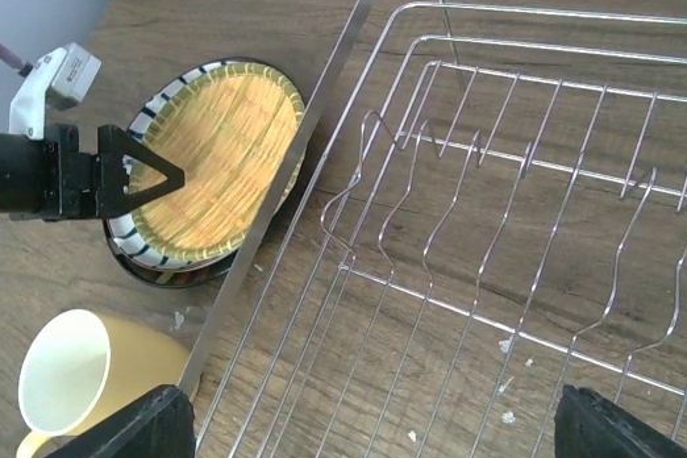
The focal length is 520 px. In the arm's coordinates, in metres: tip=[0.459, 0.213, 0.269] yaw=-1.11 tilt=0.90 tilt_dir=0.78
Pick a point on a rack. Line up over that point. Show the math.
Rack: pixel (540, 246)
Spot straight below the gripper: (524, 438)
Gap right in the picture: about 0.023 m
Gap up in the picture: about 0.119 m
Picture right, in the arm's axes = (cos(yaw), sin(yaw)) = (cos(-1.11), sin(-1.11)) = (0.445, -0.896)
Picture up, in the arm's axes = (-sin(yaw), cos(yaw)) = (0.896, 0.445)
Move = gap right * picture right + gap up * picture up = 0.023 * (0.445, -0.896) + 0.119 * (0.896, 0.445) = (0.117, 0.032) m
Target = tip + move = (0.459, 0.213) + (0.117, 0.032) = (0.576, 0.245) m
Length of the move = sqrt(0.117^2 + 0.032^2) = 0.121 m
Already lined up (within 0.02 m)? 0.121 >= 0.02, so no
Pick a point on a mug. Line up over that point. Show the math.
Mug: pixel (73, 378)
Spot straight below the gripper: (524, 438)
Gap right in the picture: about -0.299 m
Gap up in the picture: about 0.038 m
Picture right, in the arm's axes = (cos(yaw), sin(yaw)) = (cos(-1.11), sin(-1.11)) = (0.445, -0.896)
Picture up, in the arm's axes = (-sin(yaw), cos(yaw)) = (0.896, 0.445)
Move = gap right * picture right + gap up * picture up = -0.299 * (0.445, -0.896) + 0.038 * (0.896, 0.445) = (-0.099, 0.285) m
Target = tip + move = (0.459, 0.213) + (-0.099, 0.285) = (0.360, 0.498) m
Length of the move = sqrt((-0.099)^2 + 0.285^2) = 0.302 m
Already lined up (within 0.02 m)? 0.302 >= 0.02, so no
